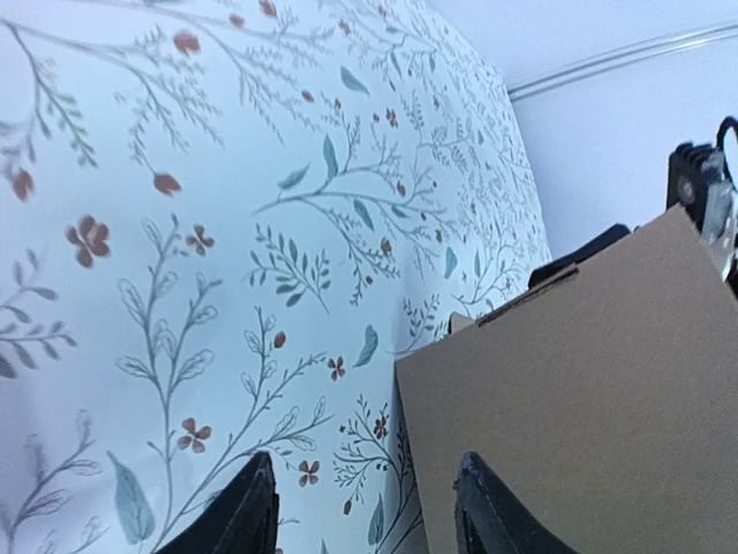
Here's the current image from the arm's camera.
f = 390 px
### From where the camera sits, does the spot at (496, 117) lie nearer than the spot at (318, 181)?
No

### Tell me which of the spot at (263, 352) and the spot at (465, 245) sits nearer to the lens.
The spot at (263, 352)

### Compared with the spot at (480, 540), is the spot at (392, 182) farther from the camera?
Yes

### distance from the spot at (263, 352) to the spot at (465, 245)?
23.8 centimetres

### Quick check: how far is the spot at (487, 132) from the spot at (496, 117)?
9.1 centimetres

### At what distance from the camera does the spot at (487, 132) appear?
49.3 centimetres

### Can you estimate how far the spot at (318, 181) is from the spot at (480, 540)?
18.3 centimetres

